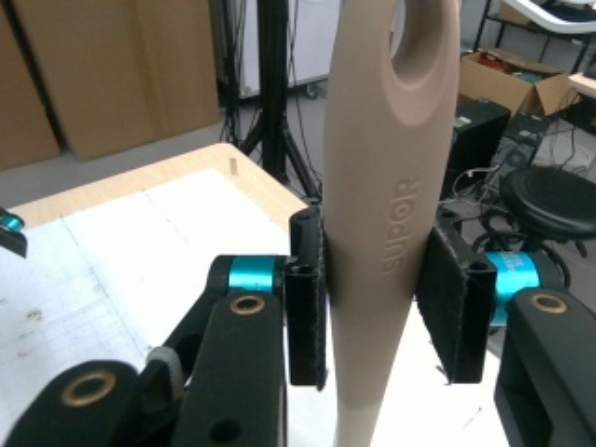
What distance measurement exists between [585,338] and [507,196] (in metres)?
1.197

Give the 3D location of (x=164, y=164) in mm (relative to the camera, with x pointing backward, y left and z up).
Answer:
(-798, 253, 113)

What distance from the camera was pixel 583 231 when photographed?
0.986 m

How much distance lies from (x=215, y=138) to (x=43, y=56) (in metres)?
0.765

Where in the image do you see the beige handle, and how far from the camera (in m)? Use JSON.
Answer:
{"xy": [386, 187], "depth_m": 0.078}

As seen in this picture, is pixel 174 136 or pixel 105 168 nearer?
pixel 105 168

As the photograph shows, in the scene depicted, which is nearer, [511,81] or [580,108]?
[511,81]

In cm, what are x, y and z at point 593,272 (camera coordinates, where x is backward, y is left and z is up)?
(-142.1, -110.3, -18.5)

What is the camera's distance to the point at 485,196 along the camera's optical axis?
1708 mm

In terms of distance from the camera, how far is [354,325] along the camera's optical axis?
0.105m

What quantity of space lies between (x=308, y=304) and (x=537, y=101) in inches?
102.16

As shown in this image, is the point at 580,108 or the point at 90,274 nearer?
the point at 90,274

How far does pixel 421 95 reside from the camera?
2.78 inches

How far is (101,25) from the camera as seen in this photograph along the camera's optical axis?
5.446 feet

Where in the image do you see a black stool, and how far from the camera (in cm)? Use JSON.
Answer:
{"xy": [559, 200], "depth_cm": 106.0}

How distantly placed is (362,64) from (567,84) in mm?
2799

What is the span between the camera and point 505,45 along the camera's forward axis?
9.399 feet

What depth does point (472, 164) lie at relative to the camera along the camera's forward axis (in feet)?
5.544

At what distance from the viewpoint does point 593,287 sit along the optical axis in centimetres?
136.3
